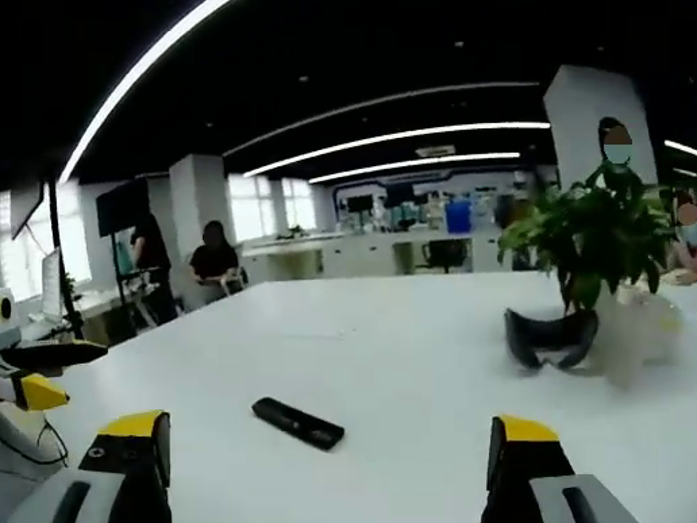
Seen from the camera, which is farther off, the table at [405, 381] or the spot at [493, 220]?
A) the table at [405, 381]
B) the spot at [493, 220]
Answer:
B
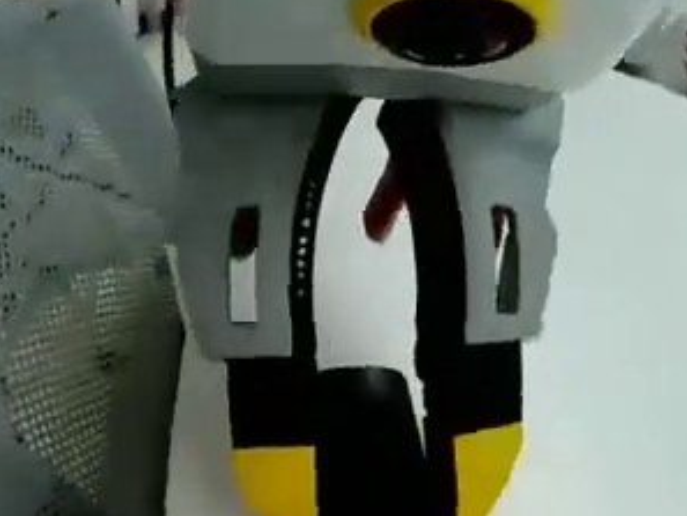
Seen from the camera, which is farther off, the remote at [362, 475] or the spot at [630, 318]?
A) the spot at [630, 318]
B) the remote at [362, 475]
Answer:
A
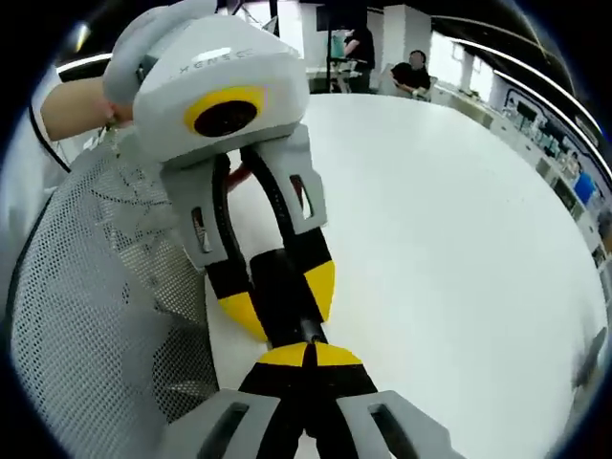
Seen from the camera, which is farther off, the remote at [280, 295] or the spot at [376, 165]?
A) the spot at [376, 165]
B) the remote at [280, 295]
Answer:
A
